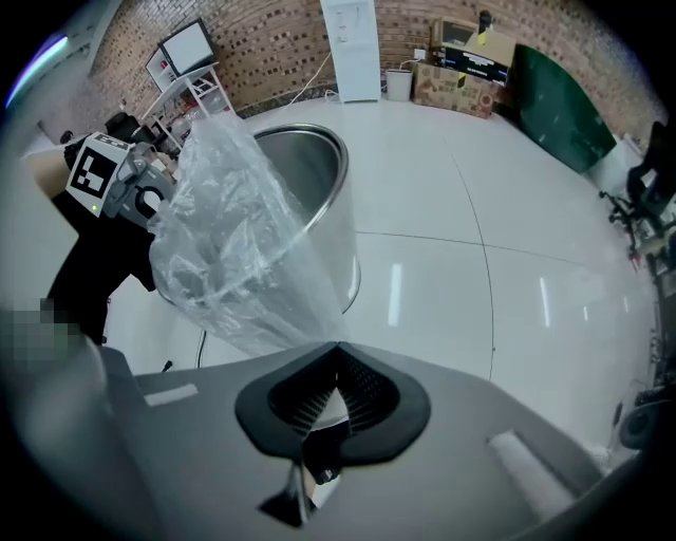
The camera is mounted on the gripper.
Along the camera's viewing axis, the spot at pixel x=454, y=277 is 350 millimetres out.
The spot at pixel x=438, y=268 appears at a camera distance of 366 millimetres.
The direct distance between the spot at pixel x=365, y=159 and the spot at pixel x=438, y=268 works out to 504 millimetres.
